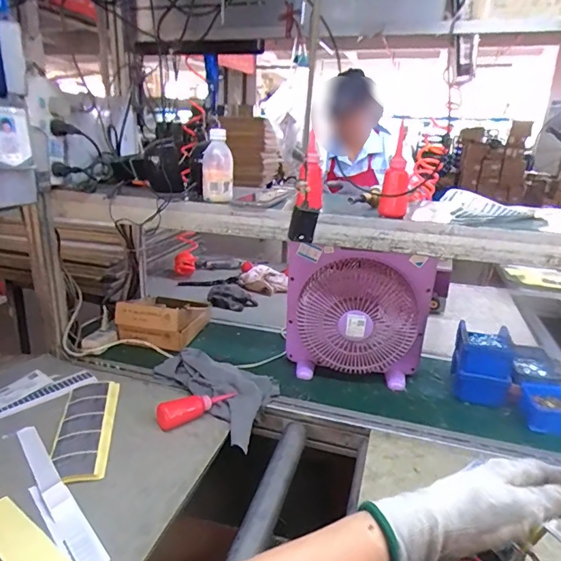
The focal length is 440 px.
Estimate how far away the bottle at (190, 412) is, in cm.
84.3
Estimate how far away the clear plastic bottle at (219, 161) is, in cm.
87.5
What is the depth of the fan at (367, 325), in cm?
96.6
